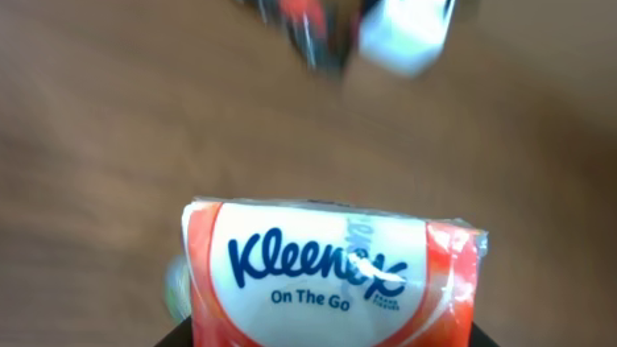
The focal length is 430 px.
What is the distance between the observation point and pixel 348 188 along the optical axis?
418 millimetres

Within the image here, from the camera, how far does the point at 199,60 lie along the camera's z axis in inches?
14.40

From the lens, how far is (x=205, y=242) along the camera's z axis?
0.072m

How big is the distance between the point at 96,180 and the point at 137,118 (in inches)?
2.20

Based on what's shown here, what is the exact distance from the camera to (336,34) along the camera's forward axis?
0.451 metres

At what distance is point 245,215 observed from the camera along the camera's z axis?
7.1cm

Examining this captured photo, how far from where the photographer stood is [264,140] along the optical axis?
0.381 meters

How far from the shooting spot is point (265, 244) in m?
0.070

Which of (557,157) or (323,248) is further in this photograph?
(557,157)

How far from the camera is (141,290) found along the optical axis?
299mm

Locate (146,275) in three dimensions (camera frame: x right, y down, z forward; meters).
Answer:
(-0.113, 0.071, 0.304)

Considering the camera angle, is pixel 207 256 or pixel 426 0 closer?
pixel 207 256

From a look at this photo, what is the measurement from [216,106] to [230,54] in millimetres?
52

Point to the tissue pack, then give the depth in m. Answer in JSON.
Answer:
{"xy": [335, 294], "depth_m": 0.068}

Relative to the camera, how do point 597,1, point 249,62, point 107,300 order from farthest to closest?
point 597,1 > point 249,62 > point 107,300

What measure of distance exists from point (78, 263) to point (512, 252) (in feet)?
1.592

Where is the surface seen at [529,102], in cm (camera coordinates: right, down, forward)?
(34.5, -11.1, 65.0)

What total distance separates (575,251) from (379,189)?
391 millimetres
